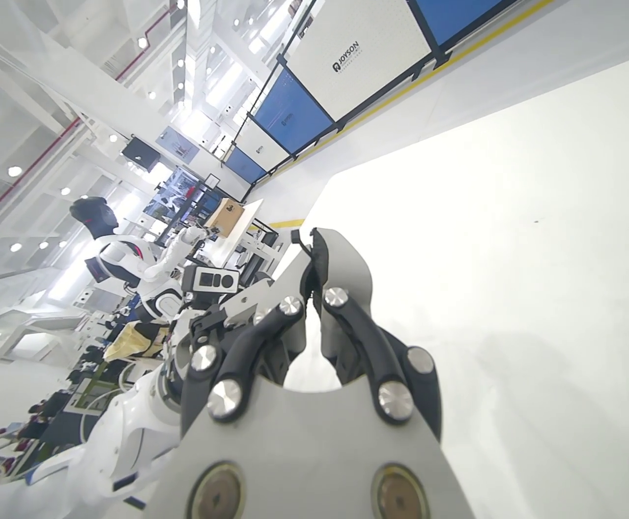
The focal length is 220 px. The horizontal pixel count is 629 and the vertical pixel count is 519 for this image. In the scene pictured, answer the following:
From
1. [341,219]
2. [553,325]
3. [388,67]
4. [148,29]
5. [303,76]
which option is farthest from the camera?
[148,29]

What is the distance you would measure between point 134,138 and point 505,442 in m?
5.307

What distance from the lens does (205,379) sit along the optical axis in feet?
0.216

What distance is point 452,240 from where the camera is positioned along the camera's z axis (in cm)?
30.9

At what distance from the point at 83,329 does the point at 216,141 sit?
405.1 cm

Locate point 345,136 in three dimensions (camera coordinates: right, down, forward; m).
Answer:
(0.207, -1.379, 2.833)

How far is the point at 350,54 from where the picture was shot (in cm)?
227.1

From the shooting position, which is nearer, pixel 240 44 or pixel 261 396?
pixel 261 396

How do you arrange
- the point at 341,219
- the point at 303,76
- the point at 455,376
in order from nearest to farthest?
the point at 455,376 → the point at 341,219 → the point at 303,76

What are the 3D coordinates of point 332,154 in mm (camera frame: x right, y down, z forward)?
(41, -1165, 2862)

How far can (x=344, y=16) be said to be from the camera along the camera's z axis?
2.029m

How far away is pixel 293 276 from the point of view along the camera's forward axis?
10.6cm

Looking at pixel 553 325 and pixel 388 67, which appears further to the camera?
pixel 388 67

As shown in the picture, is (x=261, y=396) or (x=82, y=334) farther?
(x=82, y=334)

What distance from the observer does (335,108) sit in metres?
2.851

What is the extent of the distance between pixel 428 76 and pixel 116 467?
278.8 cm

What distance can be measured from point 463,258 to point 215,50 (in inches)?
242.90

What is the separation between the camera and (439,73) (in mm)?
1934

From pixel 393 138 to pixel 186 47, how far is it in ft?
15.876

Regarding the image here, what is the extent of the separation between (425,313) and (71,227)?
5702mm

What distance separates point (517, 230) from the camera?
25.4 cm

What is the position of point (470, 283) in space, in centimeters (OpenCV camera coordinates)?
(16.9, 4.9, 26.3)

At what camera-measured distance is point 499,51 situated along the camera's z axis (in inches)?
58.94
